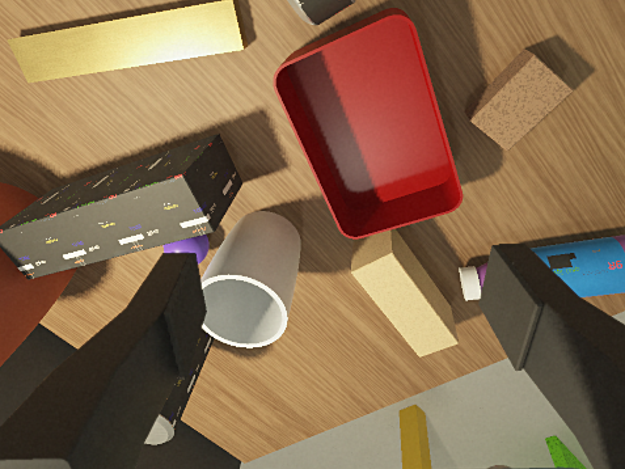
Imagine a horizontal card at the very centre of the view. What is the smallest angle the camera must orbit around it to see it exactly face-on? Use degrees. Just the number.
34
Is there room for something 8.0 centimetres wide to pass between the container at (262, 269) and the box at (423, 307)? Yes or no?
No
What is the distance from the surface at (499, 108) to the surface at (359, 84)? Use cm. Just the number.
10.4
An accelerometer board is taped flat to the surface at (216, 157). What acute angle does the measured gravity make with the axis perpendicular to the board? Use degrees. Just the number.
90
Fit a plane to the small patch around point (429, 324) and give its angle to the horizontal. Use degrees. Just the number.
0
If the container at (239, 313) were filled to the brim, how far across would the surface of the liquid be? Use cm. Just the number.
7.0
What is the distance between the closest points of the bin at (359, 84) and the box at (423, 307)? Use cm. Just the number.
2.0
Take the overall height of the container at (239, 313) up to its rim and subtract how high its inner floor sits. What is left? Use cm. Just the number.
10.1
